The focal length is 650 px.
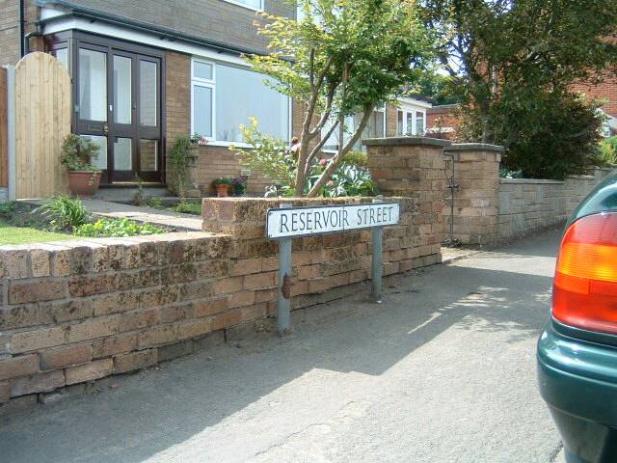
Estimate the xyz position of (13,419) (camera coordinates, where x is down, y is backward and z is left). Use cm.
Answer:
(101, -348, 159)

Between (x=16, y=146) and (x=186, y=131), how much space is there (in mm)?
3982

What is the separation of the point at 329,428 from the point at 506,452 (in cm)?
90

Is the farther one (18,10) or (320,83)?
(18,10)

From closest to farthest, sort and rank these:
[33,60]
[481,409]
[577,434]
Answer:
[577,434] → [481,409] → [33,60]

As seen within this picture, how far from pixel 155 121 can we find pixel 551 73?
737cm

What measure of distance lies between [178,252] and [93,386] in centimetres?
104

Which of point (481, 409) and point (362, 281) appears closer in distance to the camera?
point (481, 409)

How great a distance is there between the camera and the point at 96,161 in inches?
427

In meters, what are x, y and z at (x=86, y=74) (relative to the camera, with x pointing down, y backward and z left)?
(-2.64, -10.88, 3.74)

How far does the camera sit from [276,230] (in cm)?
480

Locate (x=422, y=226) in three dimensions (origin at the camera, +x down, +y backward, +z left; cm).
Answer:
(-7, -796, -141)

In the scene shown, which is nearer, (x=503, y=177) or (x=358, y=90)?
(x=358, y=90)

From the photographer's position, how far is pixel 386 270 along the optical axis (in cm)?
714

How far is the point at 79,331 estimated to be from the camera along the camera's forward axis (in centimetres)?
383

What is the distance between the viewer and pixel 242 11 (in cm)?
1437

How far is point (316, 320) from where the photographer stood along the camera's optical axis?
5.58 m

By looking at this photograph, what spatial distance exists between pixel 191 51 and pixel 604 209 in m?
11.2

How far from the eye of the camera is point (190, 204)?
10539mm

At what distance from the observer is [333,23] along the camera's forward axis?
661 cm

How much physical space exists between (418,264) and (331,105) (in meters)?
2.25

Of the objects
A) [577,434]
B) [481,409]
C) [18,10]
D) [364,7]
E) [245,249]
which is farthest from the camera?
[18,10]

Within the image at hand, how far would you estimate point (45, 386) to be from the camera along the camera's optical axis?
368cm
